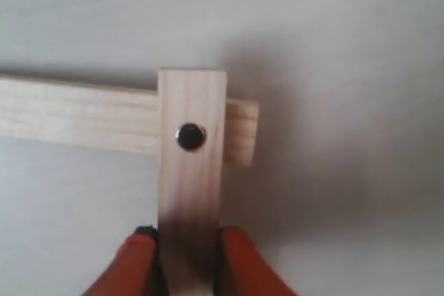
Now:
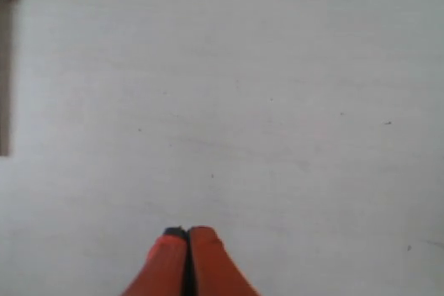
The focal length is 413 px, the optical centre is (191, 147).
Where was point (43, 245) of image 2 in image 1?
out of view
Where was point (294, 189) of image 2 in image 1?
out of view
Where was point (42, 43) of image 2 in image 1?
[341, 44]
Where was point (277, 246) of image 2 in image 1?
out of view
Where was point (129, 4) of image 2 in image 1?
out of view
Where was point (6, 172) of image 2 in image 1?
[319, 265]
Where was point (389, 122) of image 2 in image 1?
out of view
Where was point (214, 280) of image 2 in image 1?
on the gripper
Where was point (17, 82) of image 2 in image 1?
[307, 125]
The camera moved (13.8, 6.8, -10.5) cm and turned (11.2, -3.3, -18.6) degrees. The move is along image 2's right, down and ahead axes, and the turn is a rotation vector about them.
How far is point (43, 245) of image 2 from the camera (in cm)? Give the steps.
Match in image 1: out of view, so can't triangulate
Depth by eye ~ 23.6 cm
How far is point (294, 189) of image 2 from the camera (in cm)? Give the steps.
Match in image 1: out of view, so can't triangulate
Depth by eye ~ 21.3 cm
